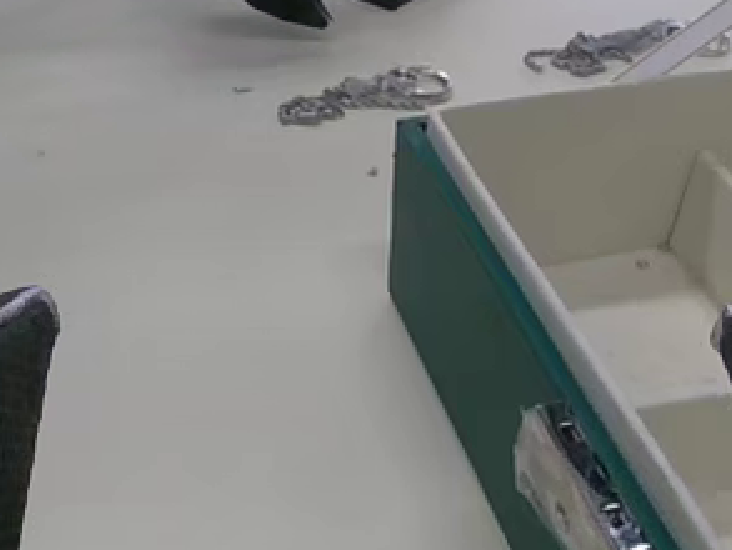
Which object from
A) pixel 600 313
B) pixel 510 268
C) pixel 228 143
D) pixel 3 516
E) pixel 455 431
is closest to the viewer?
pixel 3 516

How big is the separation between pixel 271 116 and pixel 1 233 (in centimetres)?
10.5

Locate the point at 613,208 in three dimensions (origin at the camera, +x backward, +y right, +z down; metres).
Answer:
(-0.276, 0.069, -0.018)

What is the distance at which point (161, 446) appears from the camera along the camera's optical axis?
0.765 feet

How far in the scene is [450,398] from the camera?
236 mm

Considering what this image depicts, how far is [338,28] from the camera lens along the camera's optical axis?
0.406m

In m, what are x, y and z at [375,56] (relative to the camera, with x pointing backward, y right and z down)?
(-0.387, 0.004, -0.086)

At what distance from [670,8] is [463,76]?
0.362 feet

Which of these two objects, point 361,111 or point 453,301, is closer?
point 453,301

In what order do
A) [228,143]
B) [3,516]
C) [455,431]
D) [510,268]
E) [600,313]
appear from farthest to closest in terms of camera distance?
[228,143], [600,313], [455,431], [510,268], [3,516]

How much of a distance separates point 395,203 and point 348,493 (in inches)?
3.02

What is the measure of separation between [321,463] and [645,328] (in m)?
0.097

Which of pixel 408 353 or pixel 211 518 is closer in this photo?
pixel 211 518

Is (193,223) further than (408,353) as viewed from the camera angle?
Yes

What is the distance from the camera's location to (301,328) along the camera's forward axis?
266mm

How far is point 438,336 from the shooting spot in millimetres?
238

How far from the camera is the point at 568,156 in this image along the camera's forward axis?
0.264 metres

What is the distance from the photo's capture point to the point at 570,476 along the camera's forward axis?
163mm

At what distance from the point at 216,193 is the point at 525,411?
154 mm

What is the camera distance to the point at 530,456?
17.4 cm

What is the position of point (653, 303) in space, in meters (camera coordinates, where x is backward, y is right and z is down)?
(-0.274, 0.079, 0.008)

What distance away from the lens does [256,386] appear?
0.249m
